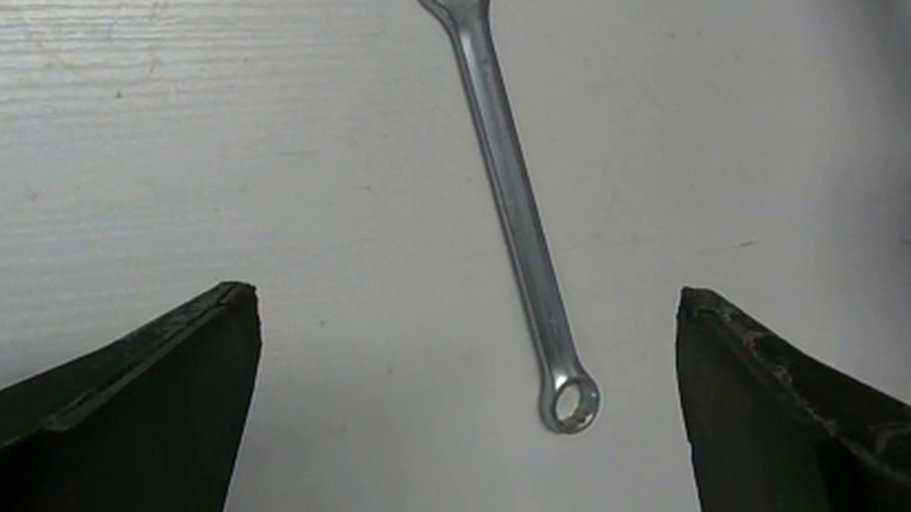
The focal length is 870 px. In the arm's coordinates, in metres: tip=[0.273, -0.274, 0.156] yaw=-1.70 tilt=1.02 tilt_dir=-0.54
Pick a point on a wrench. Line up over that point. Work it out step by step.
Wrench: at (510, 182)
Spot straight below the gripper: (231, 265)
Gap right in the picture: about 0.098 m
Gap up in the picture: about 0.028 m
Picture right, in the arm's axes = (cos(yaw), sin(yaw)) = (cos(-1.70), sin(-1.70)) = (-0.129, -0.992)
Picture up, in the arm's axes = (-sin(yaw), cos(yaw)) = (0.992, -0.129)
Move = gap right * picture right + gap up * picture up = 0.098 * (-0.129, -0.992) + 0.028 * (0.992, -0.129) = (0.015, -0.101) m
Goal = tip + move = (0.273, -0.274) + (0.015, -0.101) = (0.288, -0.375) m
Length of the move = sqrt(0.015^2 + (-0.101)^2) = 0.102 m
Lined up before the move (within 0.02 m)? 0.102 >= 0.02, so no
